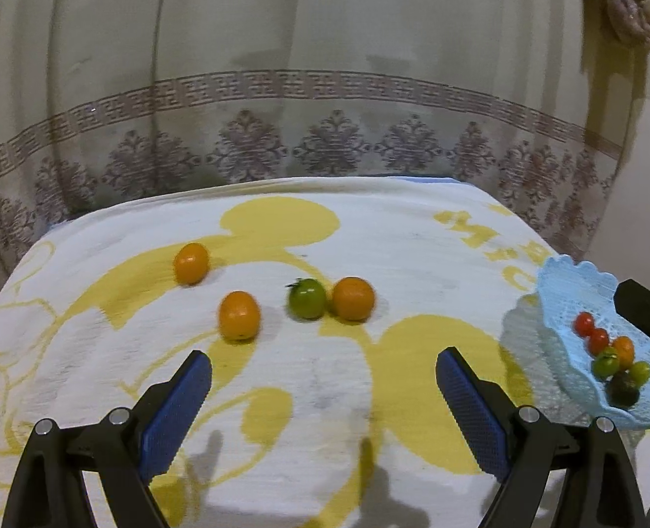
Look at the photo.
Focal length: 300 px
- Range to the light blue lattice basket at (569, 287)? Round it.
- 10 inches
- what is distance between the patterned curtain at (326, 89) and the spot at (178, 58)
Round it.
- 10 inches
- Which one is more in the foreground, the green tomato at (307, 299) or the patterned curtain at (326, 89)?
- the green tomato
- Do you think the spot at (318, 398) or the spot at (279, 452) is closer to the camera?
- the spot at (279, 452)
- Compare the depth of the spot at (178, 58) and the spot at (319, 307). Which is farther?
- the spot at (178, 58)
